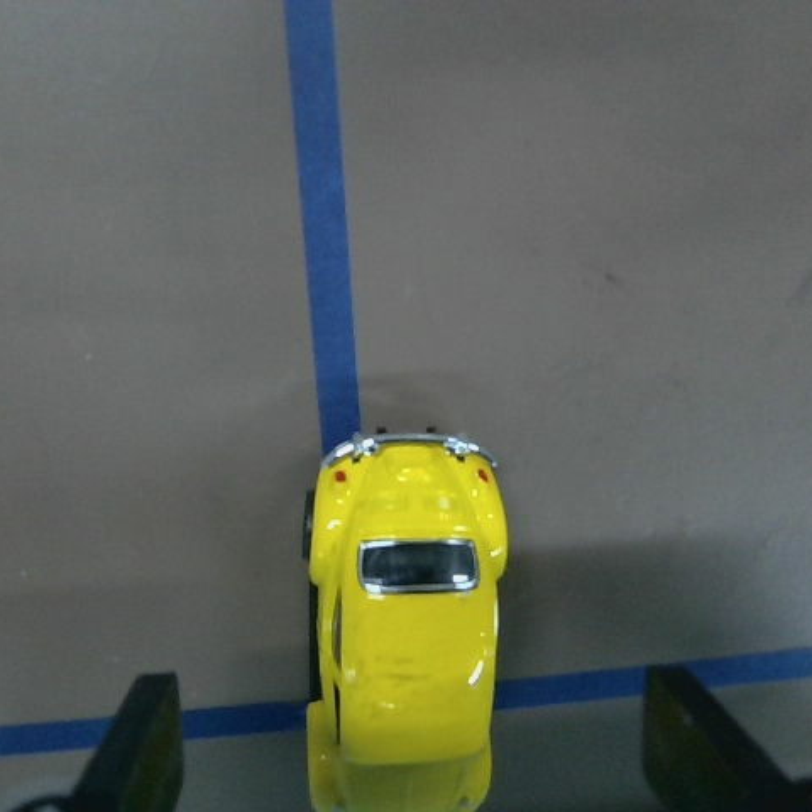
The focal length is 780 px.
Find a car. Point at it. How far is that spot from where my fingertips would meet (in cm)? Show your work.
Where the fingertips would meet: pixel (408, 694), depth: about 16.0 cm
Car: pixel (403, 516), depth: about 17.0 cm
Forward = object depth - fingertip depth = 17.0 - 16.0 = 1.0 cm
Right of the fingertips: about 0.0 cm
Down from the fingertips: about -3.5 cm
Straight-line distance = sqrt(forward^2 + right^2 + down^2) = sqrt(1.0^2 + 0.0^2 + (-3.5)^2) = 3.6 cm
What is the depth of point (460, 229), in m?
0.181
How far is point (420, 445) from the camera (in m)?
0.181
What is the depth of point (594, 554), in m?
0.208
